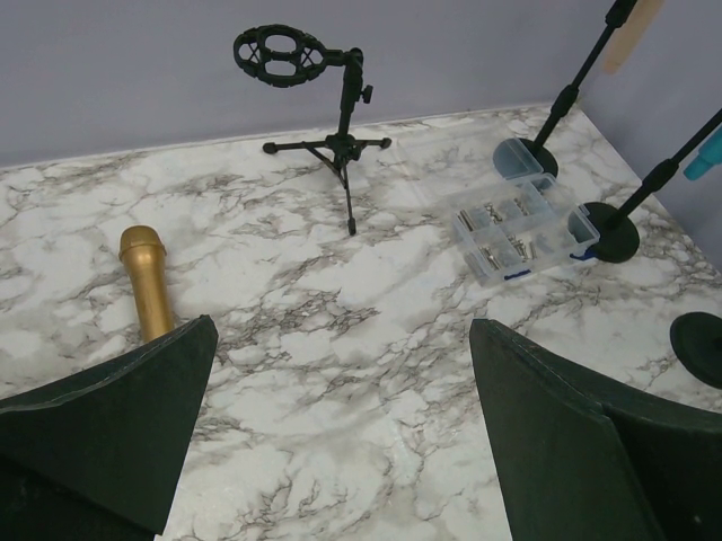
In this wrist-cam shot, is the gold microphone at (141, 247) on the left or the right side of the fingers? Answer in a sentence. For alignment with the gold microphone at (141, 247), the direction of travel is left.
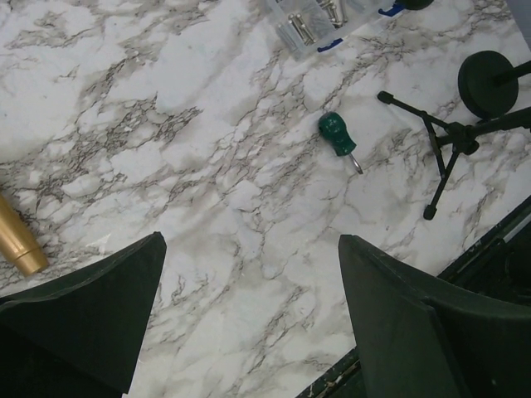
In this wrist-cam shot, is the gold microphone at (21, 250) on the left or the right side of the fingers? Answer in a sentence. For alignment with the gold microphone at (21, 250), the direction of travel is left.
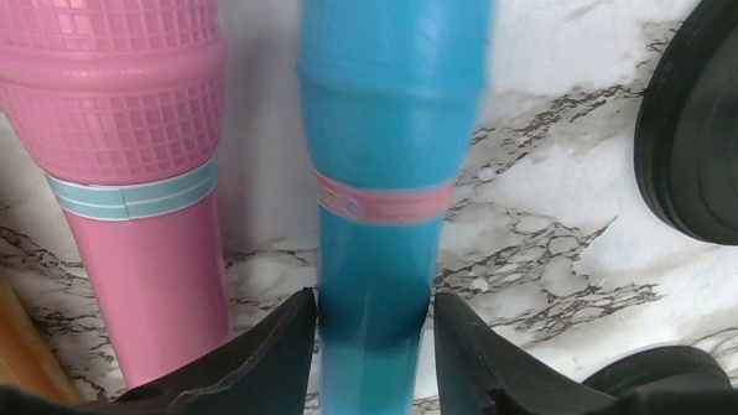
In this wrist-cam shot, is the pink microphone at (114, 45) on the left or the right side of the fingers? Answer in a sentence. For alignment with the pink microphone at (114, 45), the direction of travel is left.
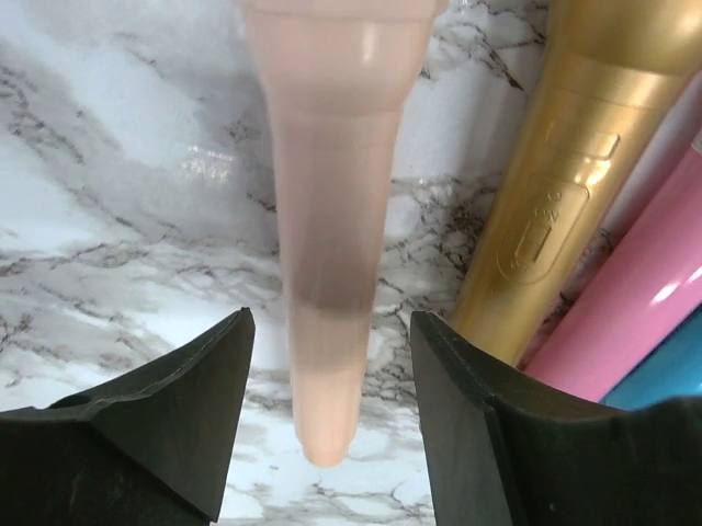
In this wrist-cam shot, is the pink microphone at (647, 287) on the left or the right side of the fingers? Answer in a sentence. For alignment with the pink microphone at (647, 287), the direction of travel is right.
